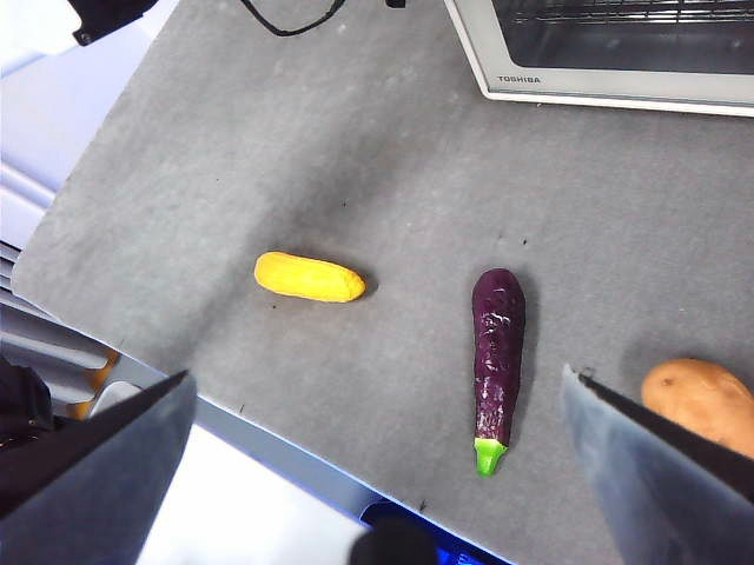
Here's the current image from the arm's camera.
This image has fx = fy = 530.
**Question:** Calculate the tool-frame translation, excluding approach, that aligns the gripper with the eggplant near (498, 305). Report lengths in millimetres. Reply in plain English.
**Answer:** It's 94 mm right and 105 mm down.

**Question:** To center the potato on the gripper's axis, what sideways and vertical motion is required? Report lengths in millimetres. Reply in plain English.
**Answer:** That's 197 mm right and 117 mm down.

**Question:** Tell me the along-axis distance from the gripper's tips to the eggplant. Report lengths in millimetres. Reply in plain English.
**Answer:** 285 mm along the approach axis.

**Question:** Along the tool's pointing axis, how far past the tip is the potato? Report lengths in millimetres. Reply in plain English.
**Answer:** 175 mm along the approach axis.

